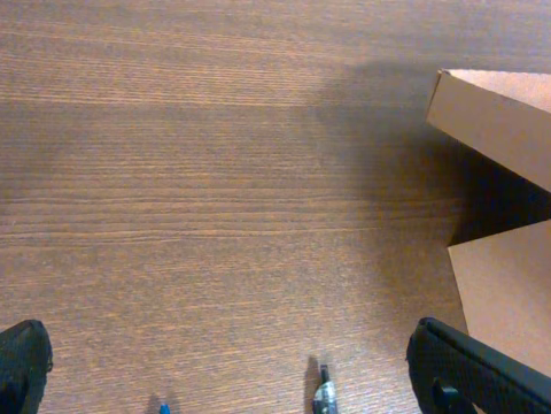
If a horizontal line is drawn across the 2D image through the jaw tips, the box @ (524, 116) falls above it.
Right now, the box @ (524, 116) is 22 cm from the gripper tips.
